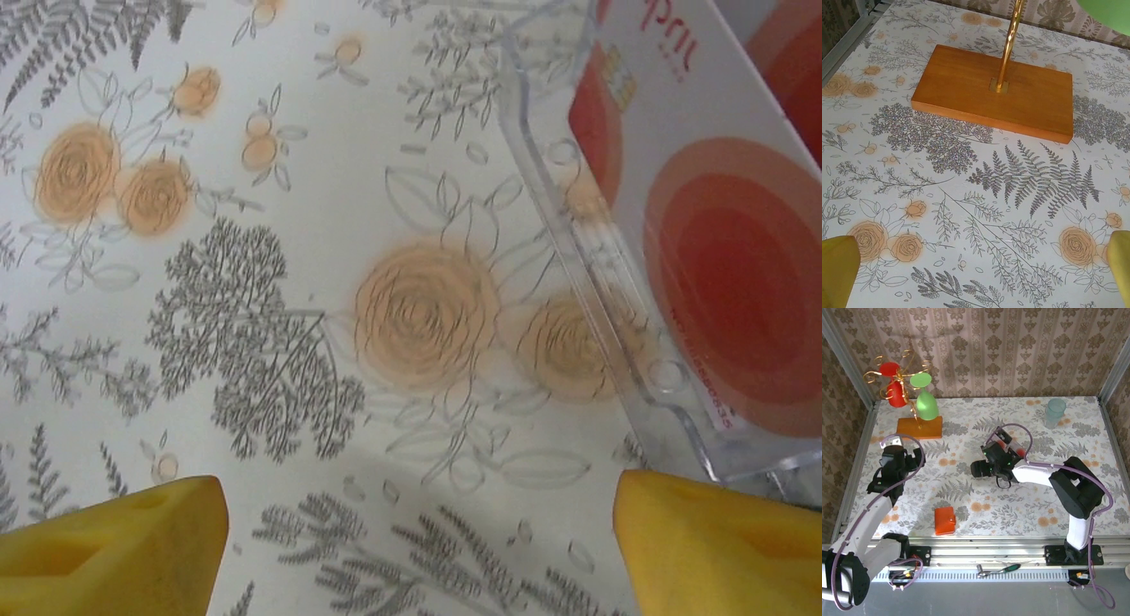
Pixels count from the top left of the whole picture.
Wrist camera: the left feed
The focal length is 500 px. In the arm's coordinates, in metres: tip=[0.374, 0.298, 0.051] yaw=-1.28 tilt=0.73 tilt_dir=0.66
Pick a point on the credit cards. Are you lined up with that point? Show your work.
Credit cards: at (725, 271)
Where the gripper would land, going straight down: (462, 479)
Error right in the picture ≈ 0.058 m
Error up in the picture ≈ 0.039 m
Picture right, in the arm's axes = (cos(yaw), sin(yaw)) = (cos(-1.28), sin(-1.28)) = (0.287, -0.958)
Picture up, in the arm's axes = (-sin(yaw), cos(yaw)) = (0.958, 0.287)
Move = error right × picture right + error up × picture up = 0.058 × (0.287, -0.958) + 0.039 × (0.958, 0.287) = (0.054, -0.044) m
Goal = tip + move = (0.374, 0.298) + (0.054, -0.044) = (0.428, 0.254) m
Distance to move = √(0.054² + (-0.044)²) = 0.070 m
Lined up (within 0.02 m)? 0.070 ≥ 0.02, so no
